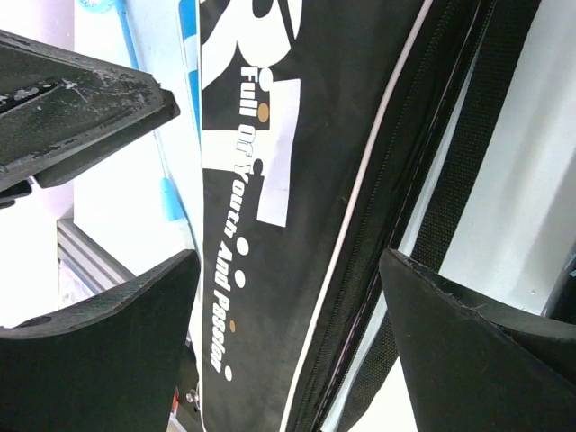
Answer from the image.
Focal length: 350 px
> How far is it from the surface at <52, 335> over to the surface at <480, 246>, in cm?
19.5 cm
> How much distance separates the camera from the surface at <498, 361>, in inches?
2.6 in
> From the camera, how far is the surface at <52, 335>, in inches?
2.5 in
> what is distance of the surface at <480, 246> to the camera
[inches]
7.6 in
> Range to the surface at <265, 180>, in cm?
22.6 cm
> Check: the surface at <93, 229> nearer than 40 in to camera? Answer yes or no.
yes
